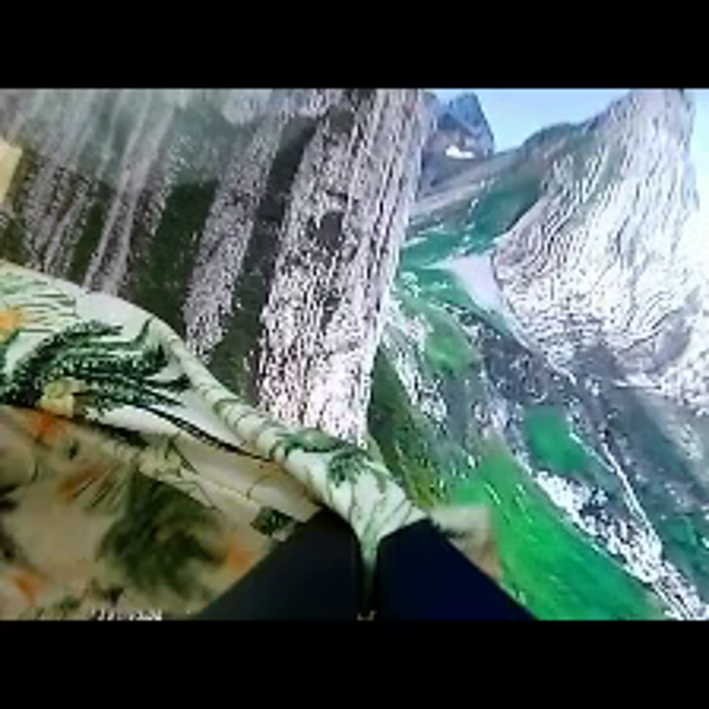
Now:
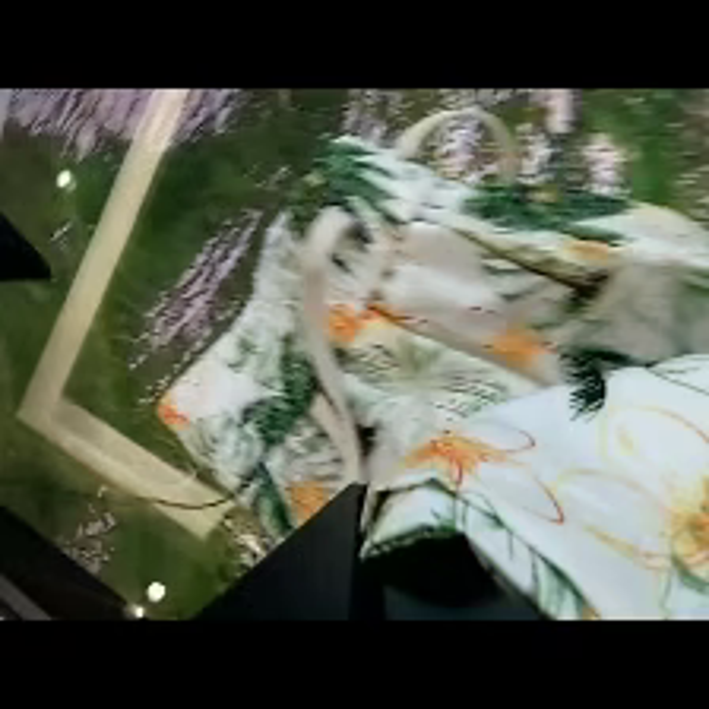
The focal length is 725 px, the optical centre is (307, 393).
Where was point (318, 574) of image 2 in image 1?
on the gripper
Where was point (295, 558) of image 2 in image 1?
on the gripper
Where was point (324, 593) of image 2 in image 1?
on the gripper
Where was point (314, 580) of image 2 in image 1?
on the gripper
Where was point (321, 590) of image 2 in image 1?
on the gripper
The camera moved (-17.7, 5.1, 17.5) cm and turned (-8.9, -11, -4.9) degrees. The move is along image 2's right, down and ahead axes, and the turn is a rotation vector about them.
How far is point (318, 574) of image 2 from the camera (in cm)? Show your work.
Same point in image 1: it moves with the camera, so can't triangulate
Depth ≈ 11.7 cm
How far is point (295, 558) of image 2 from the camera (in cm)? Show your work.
Same point in image 1: it moves with the camera, so can't triangulate
Depth ≈ 12.3 cm
